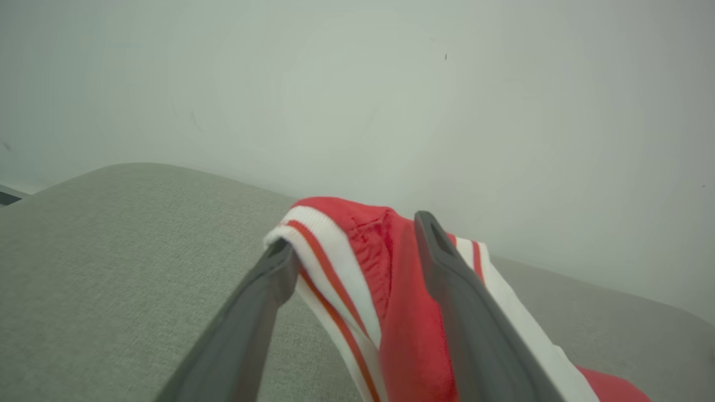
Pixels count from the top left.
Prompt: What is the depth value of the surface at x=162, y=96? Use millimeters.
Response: 477

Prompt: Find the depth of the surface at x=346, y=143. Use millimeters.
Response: 492

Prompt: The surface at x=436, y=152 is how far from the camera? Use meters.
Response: 0.488

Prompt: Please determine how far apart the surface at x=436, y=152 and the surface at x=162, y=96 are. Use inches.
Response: 20.1

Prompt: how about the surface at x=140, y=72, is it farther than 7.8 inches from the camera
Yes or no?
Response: Yes.

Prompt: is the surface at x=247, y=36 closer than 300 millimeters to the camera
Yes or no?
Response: No.

